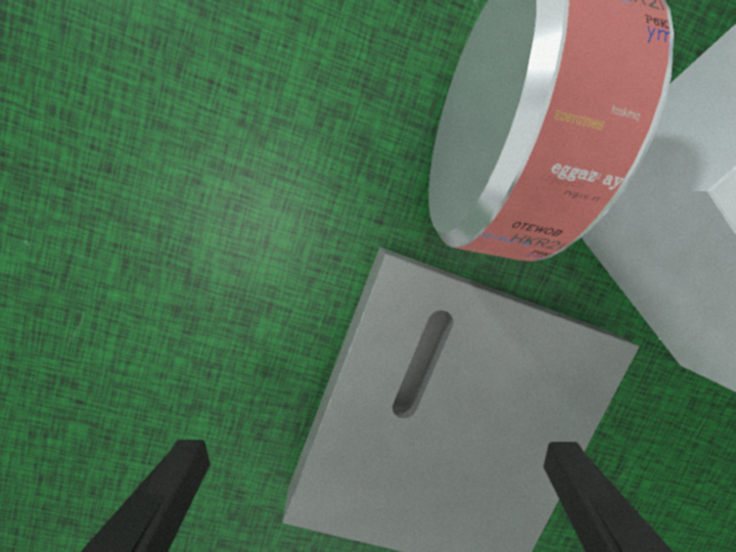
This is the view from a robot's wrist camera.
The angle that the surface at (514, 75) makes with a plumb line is 0°.
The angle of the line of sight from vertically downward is 13°.
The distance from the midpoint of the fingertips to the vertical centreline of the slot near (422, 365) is 2.6cm.
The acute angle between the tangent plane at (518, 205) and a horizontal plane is 42°.
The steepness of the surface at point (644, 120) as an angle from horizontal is 2°.
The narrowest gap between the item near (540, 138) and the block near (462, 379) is 1.6cm.
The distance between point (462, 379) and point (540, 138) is 11.0cm.
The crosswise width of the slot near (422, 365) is 1.1cm.
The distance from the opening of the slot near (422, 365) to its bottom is 1.0cm.
